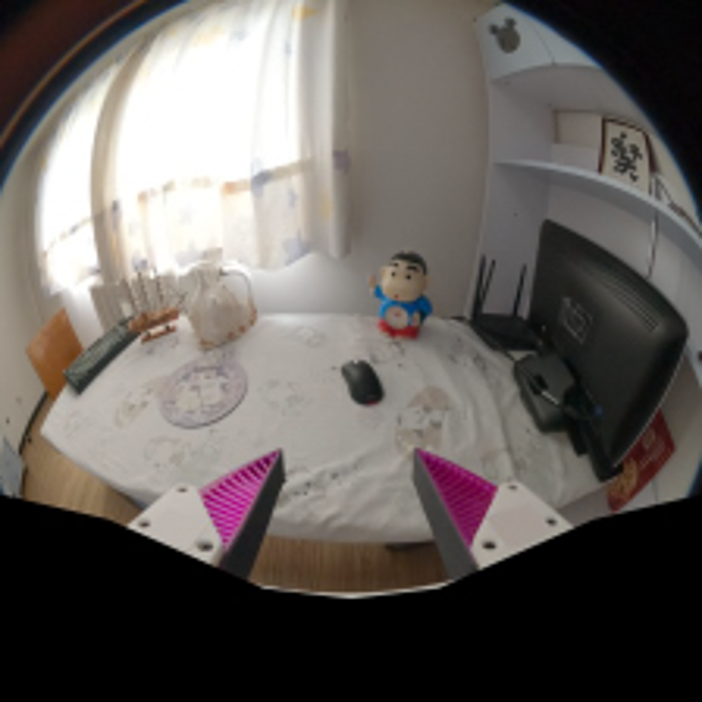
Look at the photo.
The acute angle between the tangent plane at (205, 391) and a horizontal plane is 1 deg.
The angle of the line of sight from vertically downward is 52 deg.
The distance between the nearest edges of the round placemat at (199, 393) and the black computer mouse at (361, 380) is 21 cm.
